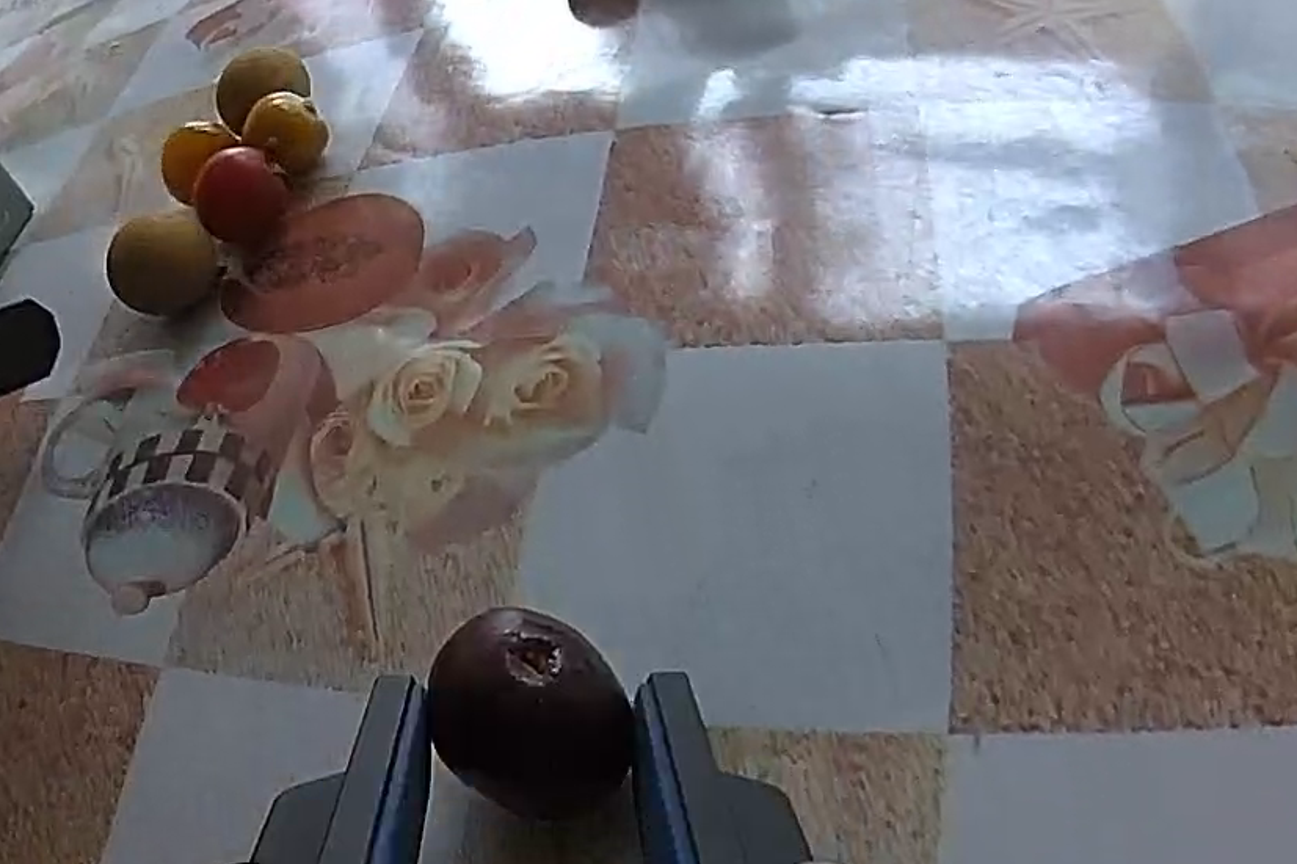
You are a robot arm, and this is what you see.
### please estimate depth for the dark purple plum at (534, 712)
Close to 112 millimetres.

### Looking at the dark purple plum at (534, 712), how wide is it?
My estimate is 28 millimetres.

